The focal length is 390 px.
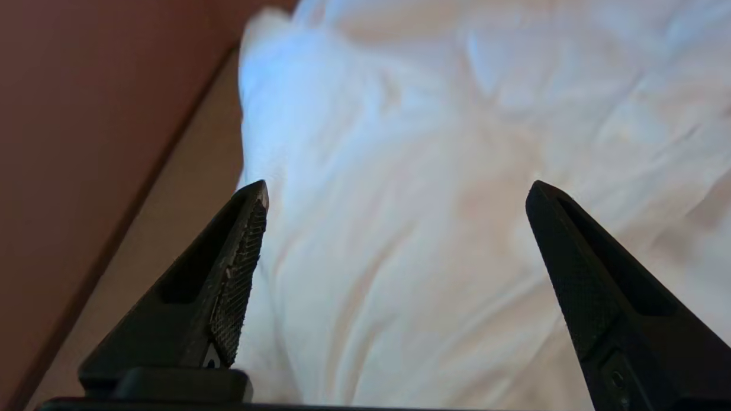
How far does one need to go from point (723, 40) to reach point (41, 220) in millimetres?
1370

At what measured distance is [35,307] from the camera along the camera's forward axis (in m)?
0.971

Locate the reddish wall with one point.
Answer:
(73, 139)

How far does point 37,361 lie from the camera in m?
0.963

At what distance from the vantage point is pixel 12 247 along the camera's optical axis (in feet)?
3.043

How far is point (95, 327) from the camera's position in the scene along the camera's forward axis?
3.394 ft

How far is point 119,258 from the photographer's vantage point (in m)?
1.173

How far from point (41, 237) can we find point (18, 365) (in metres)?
0.317

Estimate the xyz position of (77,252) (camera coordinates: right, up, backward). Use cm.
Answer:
(-83.5, -13.7, -110.2)

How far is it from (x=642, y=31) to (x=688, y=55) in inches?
2.34

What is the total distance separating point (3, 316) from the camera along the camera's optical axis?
89.6 centimetres

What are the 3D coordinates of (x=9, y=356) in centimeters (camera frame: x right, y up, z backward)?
(-84.9, -36.1, -90.3)

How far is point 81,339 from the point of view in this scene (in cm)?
101.4

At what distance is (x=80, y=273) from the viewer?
1.105 meters
